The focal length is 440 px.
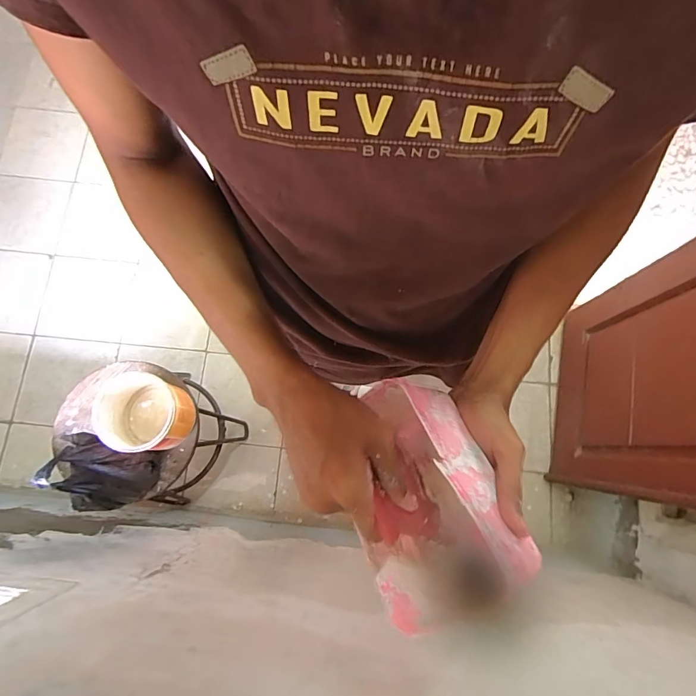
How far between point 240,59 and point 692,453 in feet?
3.486

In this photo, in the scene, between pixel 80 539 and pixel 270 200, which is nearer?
pixel 270 200

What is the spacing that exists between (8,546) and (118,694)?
24.68 inches

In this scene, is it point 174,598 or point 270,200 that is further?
point 174,598

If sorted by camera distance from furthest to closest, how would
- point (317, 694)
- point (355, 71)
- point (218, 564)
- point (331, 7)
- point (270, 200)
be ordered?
point (218, 564) > point (317, 694) > point (270, 200) > point (355, 71) > point (331, 7)

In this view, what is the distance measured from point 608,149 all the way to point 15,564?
1.012m

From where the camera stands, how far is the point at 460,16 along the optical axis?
0.169 meters

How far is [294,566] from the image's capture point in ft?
3.119

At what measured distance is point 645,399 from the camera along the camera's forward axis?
105.3cm

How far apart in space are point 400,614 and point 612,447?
1.026 m

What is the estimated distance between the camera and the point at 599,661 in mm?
632

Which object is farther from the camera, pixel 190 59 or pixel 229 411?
pixel 229 411

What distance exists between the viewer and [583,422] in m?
1.258

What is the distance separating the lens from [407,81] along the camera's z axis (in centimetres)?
19.4

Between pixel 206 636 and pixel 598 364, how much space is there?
116.5cm

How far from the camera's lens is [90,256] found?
165.7 centimetres

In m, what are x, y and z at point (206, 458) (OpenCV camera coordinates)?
(-0.434, 0.339, 1.332)

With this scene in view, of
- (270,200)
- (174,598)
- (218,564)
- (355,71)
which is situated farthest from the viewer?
(218,564)

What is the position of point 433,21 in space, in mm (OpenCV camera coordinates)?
(34, -129, 172)

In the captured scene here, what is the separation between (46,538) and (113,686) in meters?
0.643

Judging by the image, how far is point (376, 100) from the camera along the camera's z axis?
0.668 ft

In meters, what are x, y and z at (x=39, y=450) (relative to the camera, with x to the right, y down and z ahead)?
(-1.047, 0.346, 1.479)

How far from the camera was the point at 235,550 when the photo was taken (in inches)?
38.67
